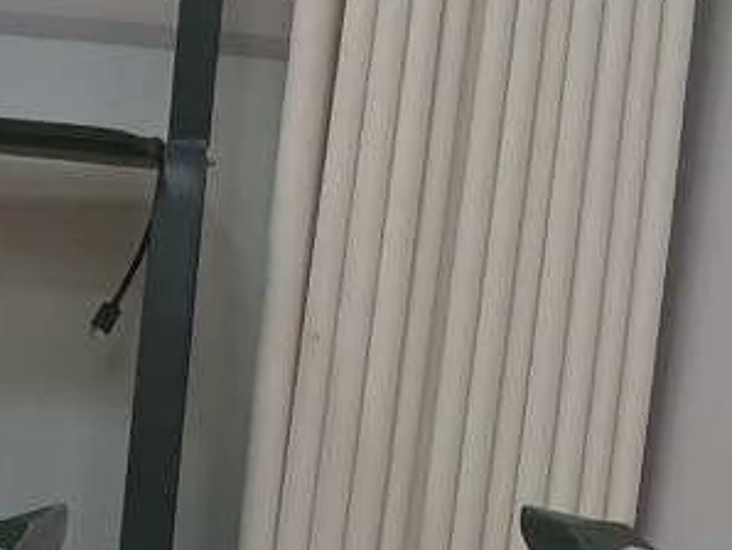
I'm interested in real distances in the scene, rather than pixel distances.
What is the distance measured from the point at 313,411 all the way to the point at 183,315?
0.533ft

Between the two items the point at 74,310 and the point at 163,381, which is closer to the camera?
the point at 163,381

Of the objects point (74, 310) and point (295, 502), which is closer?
point (295, 502)

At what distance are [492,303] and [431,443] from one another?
0.425ft

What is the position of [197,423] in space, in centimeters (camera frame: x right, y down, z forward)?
(-16.7, 14.6, 83.1)

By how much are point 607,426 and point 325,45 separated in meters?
0.398

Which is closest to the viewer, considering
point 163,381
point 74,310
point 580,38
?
point 163,381

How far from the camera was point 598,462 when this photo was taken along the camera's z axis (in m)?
0.750

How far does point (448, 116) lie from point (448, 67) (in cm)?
4.0

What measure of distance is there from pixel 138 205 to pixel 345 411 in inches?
11.22

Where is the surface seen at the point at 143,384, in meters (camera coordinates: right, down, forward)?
(-0.163, 0.079, 0.611)

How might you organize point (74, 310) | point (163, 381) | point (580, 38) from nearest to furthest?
point (163, 381) < point (580, 38) < point (74, 310)

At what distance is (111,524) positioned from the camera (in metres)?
0.835

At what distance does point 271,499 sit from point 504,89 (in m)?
0.397

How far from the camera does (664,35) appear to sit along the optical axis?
28.55 inches

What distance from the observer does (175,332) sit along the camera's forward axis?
24.21 inches

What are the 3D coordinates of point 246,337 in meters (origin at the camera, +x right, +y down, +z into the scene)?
(-0.119, 0.060, 0.834)

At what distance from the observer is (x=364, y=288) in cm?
71.6

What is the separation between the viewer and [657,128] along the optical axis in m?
0.731

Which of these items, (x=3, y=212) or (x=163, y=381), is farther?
(x=3, y=212)

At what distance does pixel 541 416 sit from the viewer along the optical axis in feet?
2.433

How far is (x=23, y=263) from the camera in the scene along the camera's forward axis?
0.798 m

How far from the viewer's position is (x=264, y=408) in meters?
0.726
